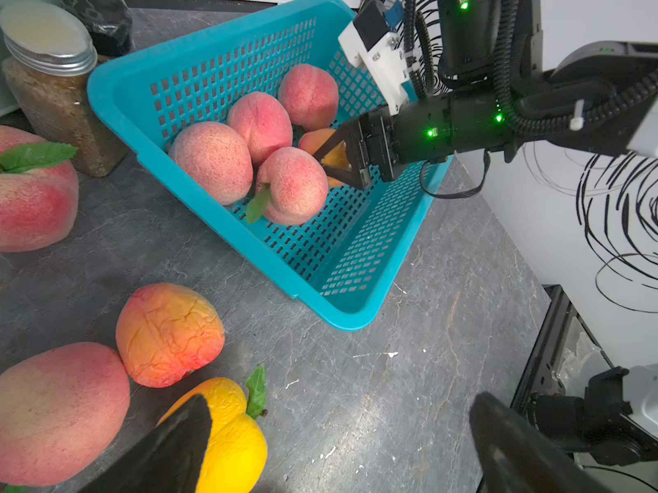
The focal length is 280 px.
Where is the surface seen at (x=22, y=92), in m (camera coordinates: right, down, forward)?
(-0.207, -0.098, 0.196)

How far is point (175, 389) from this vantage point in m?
0.238

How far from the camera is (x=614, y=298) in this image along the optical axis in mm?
534

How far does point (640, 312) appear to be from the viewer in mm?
513

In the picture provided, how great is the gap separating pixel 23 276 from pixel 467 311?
51.2cm

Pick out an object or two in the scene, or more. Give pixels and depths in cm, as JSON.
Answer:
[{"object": "basket", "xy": [211, 33], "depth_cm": 25.3}]

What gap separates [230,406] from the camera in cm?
19.7

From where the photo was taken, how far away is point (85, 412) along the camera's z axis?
0.164m

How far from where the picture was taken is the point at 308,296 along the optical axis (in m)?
0.207

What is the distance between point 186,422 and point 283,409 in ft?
0.699

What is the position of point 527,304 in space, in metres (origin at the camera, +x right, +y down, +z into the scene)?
(0.386, 0.106, 0.519)

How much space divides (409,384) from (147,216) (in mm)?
343

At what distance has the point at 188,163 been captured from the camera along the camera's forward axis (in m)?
0.252

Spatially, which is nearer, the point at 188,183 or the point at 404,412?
the point at 188,183

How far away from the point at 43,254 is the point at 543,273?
32.03 inches

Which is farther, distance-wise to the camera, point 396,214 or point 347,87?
point 347,87

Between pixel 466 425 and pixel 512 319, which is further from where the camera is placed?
pixel 512 319

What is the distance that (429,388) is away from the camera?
35.3 centimetres
